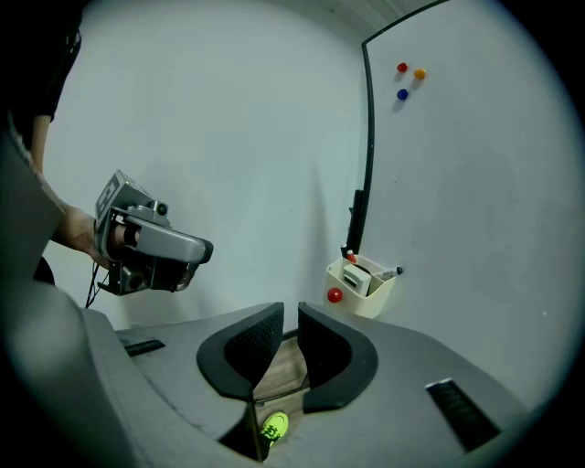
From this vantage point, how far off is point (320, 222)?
0.836 m
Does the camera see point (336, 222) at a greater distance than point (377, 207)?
yep
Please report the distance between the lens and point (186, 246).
0.108 m
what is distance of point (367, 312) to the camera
0.221 m
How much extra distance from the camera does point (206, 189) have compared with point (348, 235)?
0.172 m
